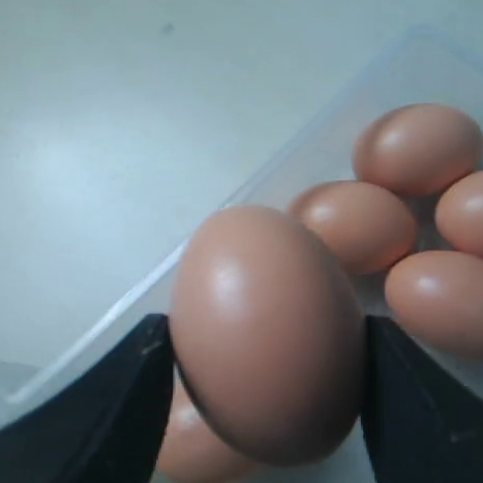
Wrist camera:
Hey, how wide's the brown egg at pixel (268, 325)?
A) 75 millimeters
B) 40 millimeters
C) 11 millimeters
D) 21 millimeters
B
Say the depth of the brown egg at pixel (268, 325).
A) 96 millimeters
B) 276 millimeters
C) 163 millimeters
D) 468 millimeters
A
